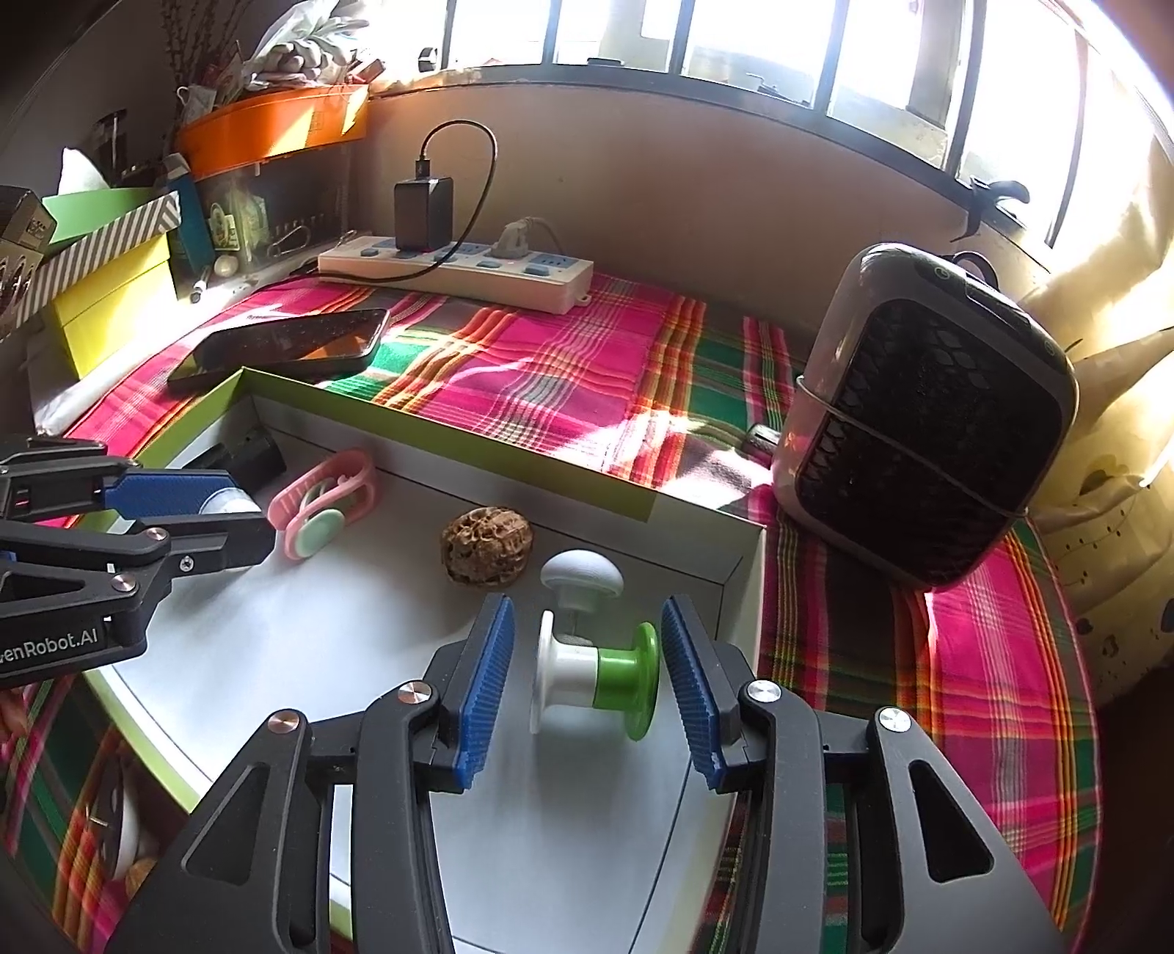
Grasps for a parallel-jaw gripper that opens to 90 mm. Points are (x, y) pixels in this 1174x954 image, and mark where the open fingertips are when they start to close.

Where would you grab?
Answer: [[445, 520], [515, 644]]

